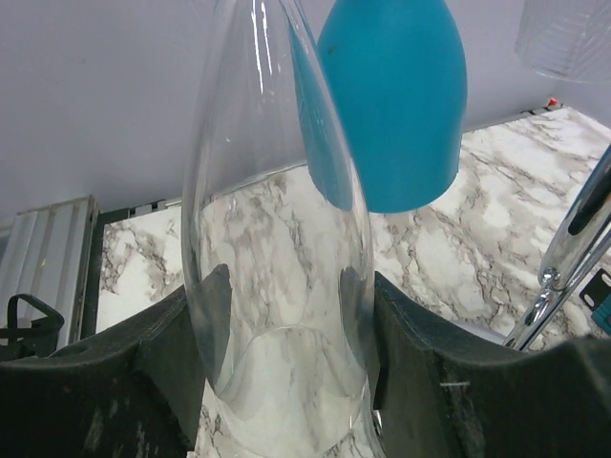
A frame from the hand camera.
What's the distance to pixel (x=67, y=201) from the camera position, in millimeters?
About 496 millimeters

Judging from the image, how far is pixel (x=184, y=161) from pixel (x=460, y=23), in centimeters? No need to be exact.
About 41 centimeters

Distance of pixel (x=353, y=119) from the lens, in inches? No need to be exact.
About 6 inches

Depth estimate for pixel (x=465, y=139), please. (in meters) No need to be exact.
About 0.54 meters

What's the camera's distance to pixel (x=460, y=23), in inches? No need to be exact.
About 20 inches

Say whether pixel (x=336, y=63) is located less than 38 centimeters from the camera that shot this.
Yes

